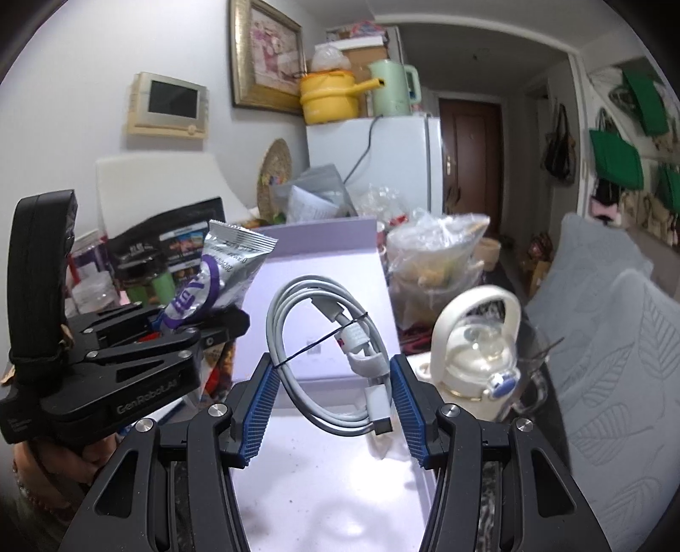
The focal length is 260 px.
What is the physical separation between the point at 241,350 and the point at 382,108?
920 mm

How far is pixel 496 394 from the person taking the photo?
170 millimetres

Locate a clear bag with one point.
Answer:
(429, 259)

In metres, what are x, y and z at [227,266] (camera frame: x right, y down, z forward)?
(-0.063, -0.014, 0.146)

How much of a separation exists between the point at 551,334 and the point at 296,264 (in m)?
0.70

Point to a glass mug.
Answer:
[533,382]

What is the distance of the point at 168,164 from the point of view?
0.45 m

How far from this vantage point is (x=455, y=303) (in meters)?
0.19

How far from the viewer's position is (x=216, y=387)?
0.36m

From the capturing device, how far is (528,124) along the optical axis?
1861mm

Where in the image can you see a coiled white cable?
[330,353]

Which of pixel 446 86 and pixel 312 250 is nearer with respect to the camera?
pixel 312 250

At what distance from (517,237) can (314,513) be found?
11.500 feet

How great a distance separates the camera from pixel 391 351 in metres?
0.32

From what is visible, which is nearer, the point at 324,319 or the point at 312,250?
the point at 324,319

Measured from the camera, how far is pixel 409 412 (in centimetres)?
8.3

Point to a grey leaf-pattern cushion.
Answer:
(616,331)

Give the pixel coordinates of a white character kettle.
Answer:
(478, 344)

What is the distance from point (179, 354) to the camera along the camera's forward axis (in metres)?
0.10

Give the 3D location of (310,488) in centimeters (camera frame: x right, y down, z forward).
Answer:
(-2.7, 21.9, 22.6)

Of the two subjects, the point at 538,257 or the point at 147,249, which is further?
the point at 538,257

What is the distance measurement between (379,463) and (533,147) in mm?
3161
